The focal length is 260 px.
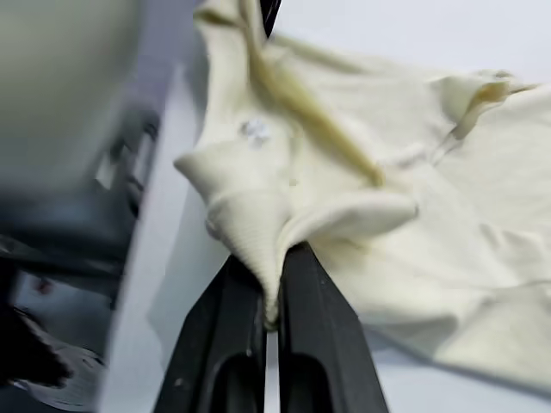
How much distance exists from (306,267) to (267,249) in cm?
1.1

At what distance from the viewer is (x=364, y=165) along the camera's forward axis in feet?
0.54

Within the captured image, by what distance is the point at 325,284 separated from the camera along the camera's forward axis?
65mm

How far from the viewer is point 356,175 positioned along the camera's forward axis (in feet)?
0.52

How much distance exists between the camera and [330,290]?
6.4cm

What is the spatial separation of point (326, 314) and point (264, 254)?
0.068 feet

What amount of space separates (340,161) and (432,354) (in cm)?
11.7

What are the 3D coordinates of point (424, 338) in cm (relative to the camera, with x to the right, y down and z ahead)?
(7.6, 6.0, 13.3)

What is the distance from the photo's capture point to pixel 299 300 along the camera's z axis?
0.203ft

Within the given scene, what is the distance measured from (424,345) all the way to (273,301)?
11.2 centimetres

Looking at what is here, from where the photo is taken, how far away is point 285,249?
71mm

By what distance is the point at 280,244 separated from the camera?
71 mm

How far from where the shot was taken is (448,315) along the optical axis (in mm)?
131

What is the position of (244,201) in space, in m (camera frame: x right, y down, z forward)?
(-0.008, -0.005, 0.074)

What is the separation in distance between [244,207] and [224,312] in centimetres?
2.8

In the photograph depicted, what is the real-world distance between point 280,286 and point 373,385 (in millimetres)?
28

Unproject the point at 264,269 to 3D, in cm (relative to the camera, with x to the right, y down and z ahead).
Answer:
(-0.2, 1.2, 6.6)

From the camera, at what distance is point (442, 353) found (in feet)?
0.44
